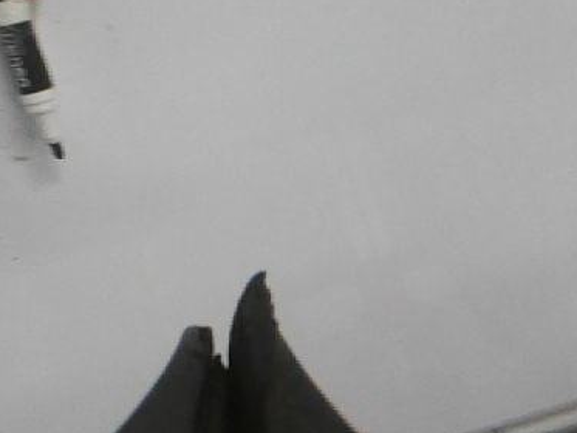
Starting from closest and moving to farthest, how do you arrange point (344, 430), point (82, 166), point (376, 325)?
point (344, 430)
point (82, 166)
point (376, 325)

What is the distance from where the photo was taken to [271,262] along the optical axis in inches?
15.13

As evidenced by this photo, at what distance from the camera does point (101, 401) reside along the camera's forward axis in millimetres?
382

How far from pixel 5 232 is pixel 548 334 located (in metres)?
0.30

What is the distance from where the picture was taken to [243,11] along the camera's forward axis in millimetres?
341

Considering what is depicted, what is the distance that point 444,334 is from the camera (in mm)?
429

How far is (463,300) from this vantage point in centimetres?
42.5

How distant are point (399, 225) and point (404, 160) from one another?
35 millimetres

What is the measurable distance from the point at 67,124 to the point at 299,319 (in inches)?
6.14

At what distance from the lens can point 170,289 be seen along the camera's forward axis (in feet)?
1.23

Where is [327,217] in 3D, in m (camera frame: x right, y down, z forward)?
(0.019, 0.000, 0.386)

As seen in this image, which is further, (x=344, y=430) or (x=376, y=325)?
(x=376, y=325)

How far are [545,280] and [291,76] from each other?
0.19 metres

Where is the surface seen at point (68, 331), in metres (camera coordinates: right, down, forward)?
(-0.107, 0.056, 0.365)

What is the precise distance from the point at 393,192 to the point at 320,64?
0.08 metres

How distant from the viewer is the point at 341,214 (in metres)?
0.39

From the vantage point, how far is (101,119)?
0.34 m

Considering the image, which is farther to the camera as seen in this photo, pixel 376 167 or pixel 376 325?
pixel 376 325

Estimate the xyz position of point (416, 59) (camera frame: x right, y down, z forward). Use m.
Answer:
(0.062, -0.076, 0.373)

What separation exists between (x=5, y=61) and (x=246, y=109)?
11.0 centimetres

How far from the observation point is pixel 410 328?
421 mm

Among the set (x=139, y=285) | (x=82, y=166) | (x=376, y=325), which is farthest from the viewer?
(x=376, y=325)

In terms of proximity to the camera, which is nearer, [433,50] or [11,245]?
[11,245]
